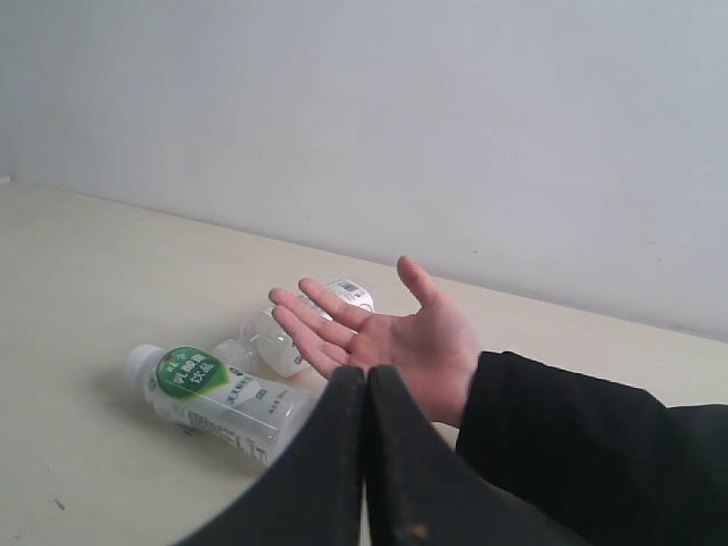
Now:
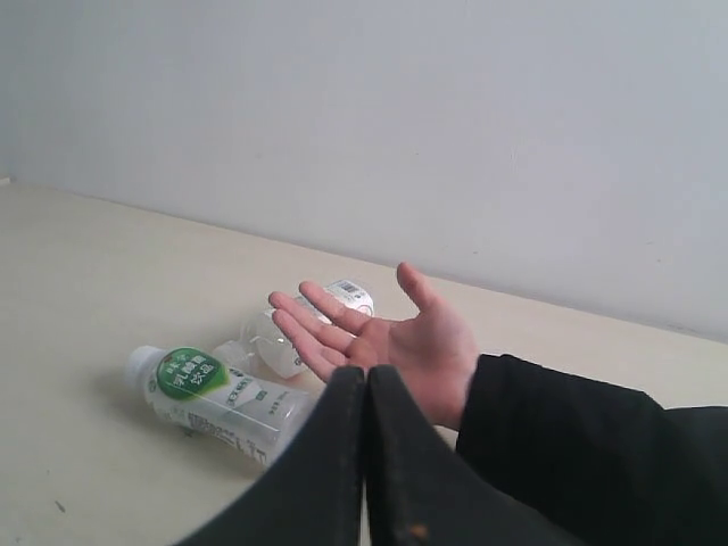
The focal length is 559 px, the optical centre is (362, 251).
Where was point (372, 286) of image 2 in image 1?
[372, 285]
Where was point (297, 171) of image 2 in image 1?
[297, 169]
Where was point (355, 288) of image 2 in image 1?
[355, 287]
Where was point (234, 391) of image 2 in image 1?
[234, 390]
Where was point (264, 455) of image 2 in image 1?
[264, 454]
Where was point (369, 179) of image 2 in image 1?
[369, 177]
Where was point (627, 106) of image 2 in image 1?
[627, 104]
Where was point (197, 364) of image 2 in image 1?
[197, 363]
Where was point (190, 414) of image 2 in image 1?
[190, 413]
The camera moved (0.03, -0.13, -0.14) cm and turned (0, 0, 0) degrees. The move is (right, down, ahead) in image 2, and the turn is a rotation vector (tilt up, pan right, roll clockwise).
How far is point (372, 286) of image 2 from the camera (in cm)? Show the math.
Match in image 1: (372, 285)
Lens distortion: small
With the camera's turn undone = (372, 285) rotated by (0, 0, 0) degrees = (372, 285)
Disparity in y = 285 - 286 = -1 px, too small to triangulate
Depth ≈ 73.8 cm
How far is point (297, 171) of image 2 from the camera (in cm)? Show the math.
Match in image 1: (297, 169)
Lens distortion: small
With the camera's turn undone = (297, 169) rotated by (0, 0, 0) degrees = (297, 169)
Disparity in y = 169 - 171 = -2 px, too small to triangulate
Depth ≈ 77.5 cm
